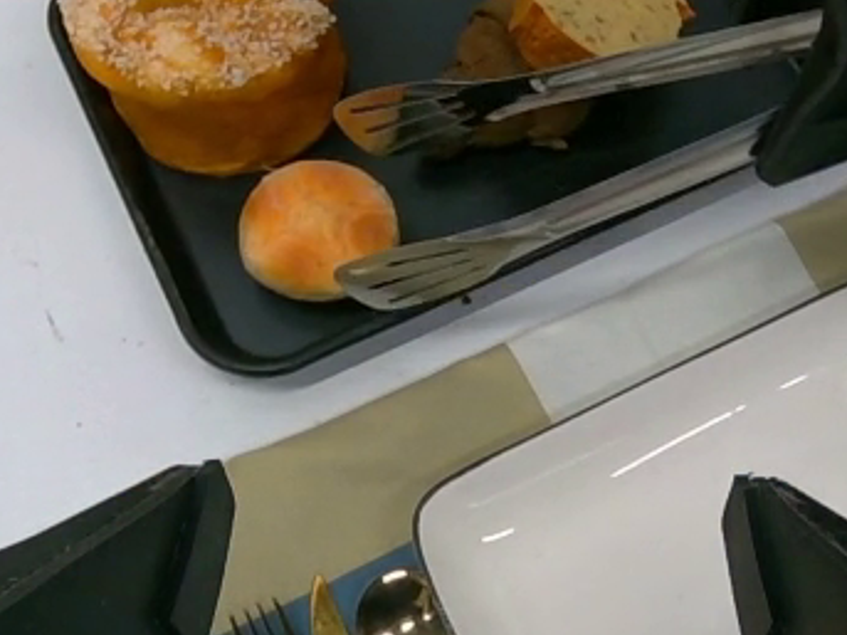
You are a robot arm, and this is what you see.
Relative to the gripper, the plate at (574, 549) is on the right.
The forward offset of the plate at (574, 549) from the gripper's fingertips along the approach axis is 11 cm.
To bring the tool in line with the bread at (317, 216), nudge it left.
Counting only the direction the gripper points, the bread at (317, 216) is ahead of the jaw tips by 23 cm.
